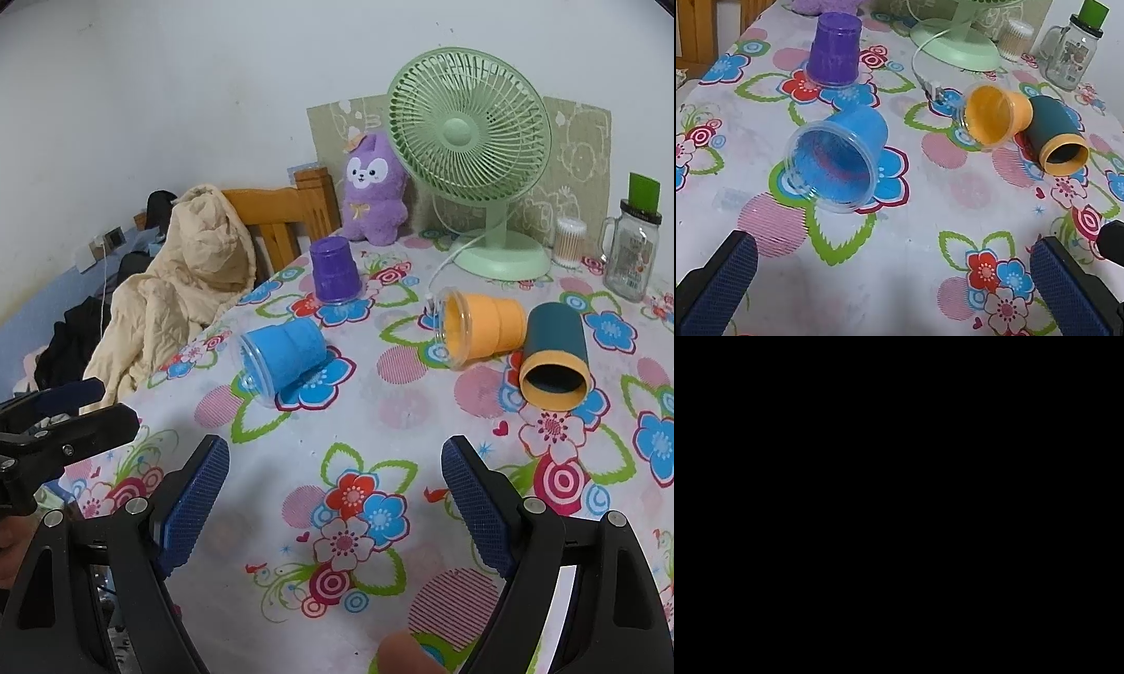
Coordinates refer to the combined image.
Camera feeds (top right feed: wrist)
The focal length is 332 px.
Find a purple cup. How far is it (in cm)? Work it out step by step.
Position in the image: (835, 48)
Edge pixels: (810, 48), (860, 52)
Size in the image = √((860 − 810)² + (52 − 48)²) = 50 px
True size ≈ 5.9 cm
Depth = focal length × true size / size in the image = 332 × 5.9 / 50 = 39.2 cm
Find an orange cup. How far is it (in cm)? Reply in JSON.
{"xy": [996, 116], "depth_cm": 37.7}
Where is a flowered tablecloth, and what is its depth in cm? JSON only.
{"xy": [888, 302], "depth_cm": 22.0}
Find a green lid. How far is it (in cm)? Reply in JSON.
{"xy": [1093, 13], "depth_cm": 50.0}
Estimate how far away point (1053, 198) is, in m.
0.344
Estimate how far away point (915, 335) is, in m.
0.204
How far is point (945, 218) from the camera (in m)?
0.292
